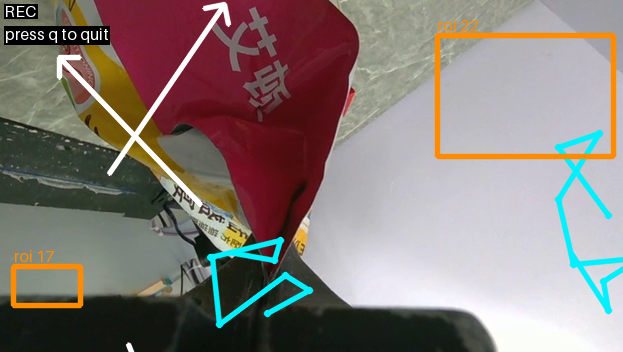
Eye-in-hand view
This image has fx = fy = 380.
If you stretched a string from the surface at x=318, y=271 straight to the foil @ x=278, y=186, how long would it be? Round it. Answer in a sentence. Going straight from the surface at x=318, y=271 to the foil @ x=278, y=186 covers 80 centimeters.
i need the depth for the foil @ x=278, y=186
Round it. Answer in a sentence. From the lens, the foil @ x=278, y=186 is about 11 centimeters away.
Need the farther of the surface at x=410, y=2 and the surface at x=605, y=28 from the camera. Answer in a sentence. Between the surface at x=410, y=2 and the surface at x=605, y=28, the greater distance from the camera belongs to the surface at x=605, y=28.
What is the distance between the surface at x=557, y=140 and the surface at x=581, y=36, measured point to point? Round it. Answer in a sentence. The surface at x=581, y=36 lies at a distance from the surface at x=557, y=140 of about 22 centimeters.
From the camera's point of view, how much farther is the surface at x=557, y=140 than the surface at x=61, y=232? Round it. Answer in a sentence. In this image, the surface at x=557, y=140 is behind the surface at x=61, y=232 by roughly 24 centimeters.
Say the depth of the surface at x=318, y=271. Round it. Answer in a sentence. The estimated depth of the surface at x=318, y=271 from the camera is 88 centimeters.
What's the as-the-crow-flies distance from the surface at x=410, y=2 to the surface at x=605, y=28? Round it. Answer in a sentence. Taking depth into account, the surface at x=410, y=2 and the surface at x=605, y=28 are 43 centimeters apart.
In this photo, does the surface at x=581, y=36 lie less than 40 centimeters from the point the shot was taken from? No
